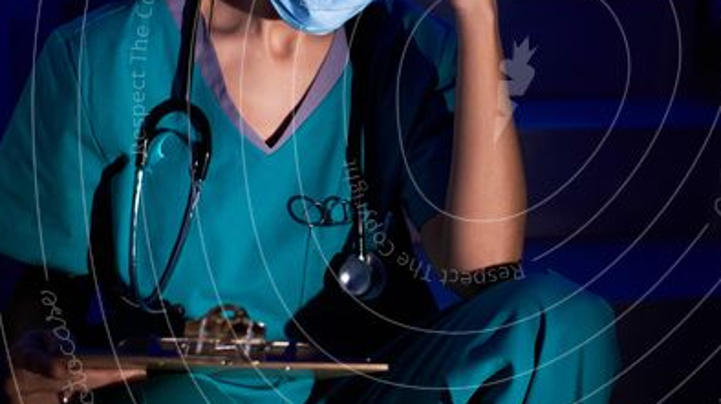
Q: Let me know the depth of the clipboard. [meters]
A: 1.93
Q: Please tell me how long the clipboard is. [meters]
A: 0.31
